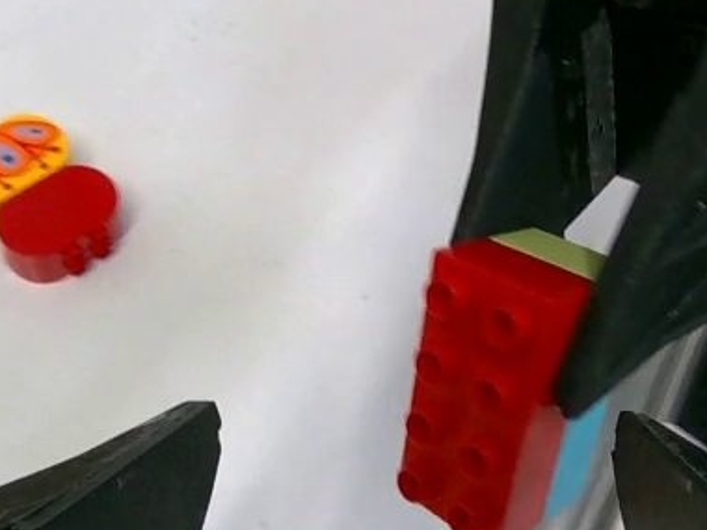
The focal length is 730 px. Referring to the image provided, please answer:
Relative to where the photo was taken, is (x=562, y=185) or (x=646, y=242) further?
(x=562, y=185)

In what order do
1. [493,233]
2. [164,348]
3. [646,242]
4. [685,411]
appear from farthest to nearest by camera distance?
[685,411]
[164,348]
[493,233]
[646,242]

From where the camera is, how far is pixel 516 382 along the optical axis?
146mm

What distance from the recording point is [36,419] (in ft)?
1.228

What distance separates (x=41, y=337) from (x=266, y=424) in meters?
0.123

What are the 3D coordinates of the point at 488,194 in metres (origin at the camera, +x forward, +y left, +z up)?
(0.168, -0.031, 0.016)

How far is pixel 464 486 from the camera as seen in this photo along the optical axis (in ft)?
0.519

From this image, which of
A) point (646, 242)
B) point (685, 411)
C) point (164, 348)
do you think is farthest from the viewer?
point (685, 411)

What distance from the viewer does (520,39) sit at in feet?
0.543

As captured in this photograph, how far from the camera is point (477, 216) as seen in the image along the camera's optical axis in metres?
0.168

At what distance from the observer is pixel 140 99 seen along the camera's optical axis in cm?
47.6

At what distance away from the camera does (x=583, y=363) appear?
144mm

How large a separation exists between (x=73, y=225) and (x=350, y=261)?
155 millimetres

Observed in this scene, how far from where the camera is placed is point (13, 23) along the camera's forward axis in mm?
479

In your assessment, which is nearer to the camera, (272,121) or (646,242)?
(646,242)

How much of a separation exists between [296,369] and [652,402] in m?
0.233

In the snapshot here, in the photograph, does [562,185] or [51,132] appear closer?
[562,185]

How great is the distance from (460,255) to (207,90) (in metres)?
0.369

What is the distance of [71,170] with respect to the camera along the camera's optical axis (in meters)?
0.407

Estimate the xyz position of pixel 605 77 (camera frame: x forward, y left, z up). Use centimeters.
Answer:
(18.5, -6.4, 4.8)

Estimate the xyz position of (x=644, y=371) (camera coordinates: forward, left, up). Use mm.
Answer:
(471, -197, -71)

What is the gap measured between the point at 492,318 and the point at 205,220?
32.4cm

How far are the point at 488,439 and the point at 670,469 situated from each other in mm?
52
